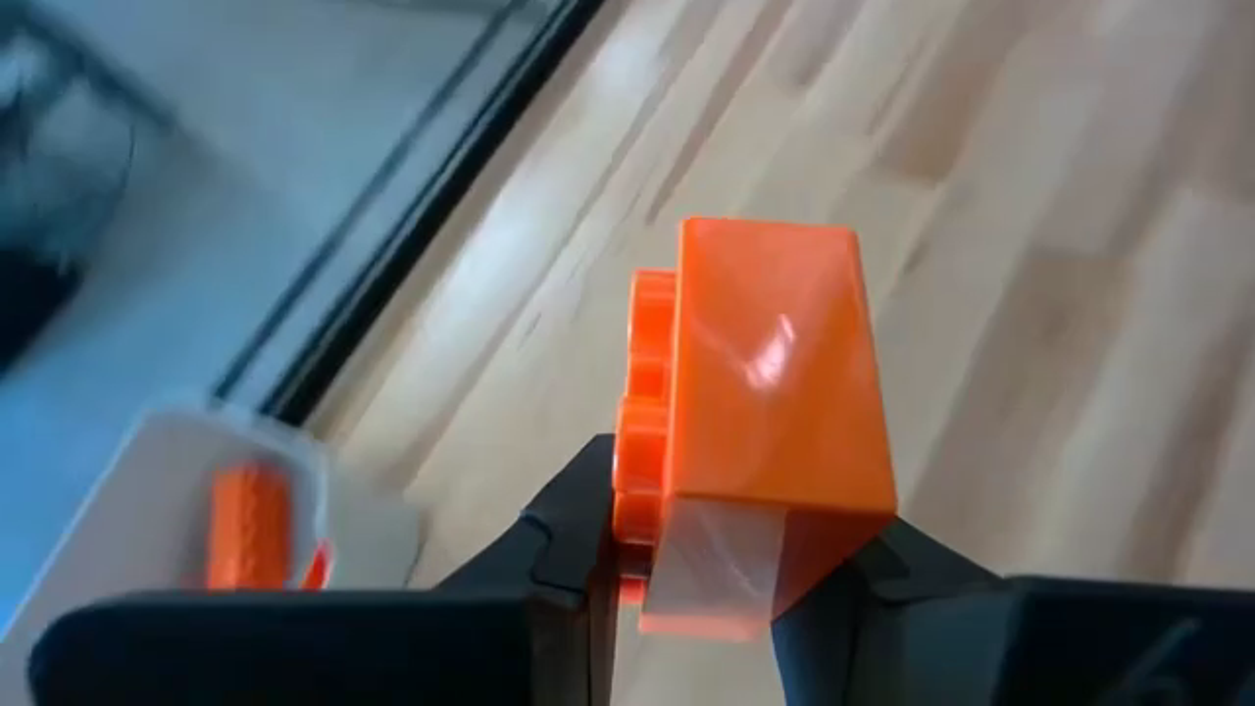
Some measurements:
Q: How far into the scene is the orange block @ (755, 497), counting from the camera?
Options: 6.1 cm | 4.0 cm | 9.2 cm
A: 6.1 cm
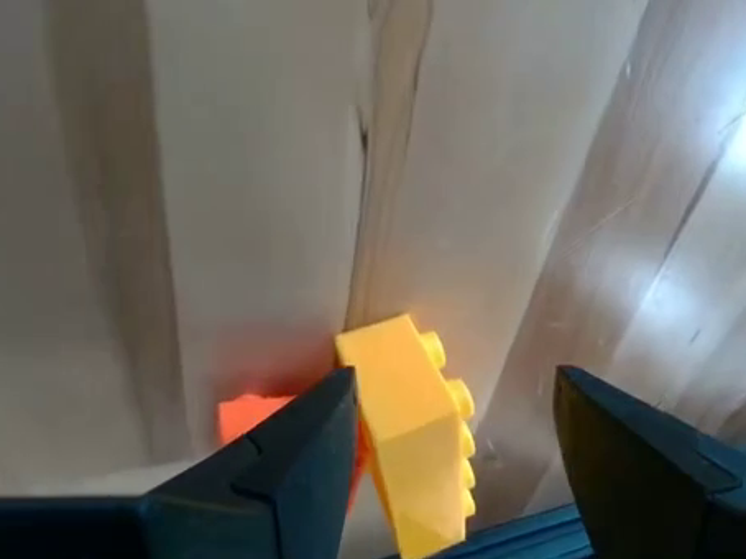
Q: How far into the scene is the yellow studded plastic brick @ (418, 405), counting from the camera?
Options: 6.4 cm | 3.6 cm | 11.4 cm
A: 11.4 cm
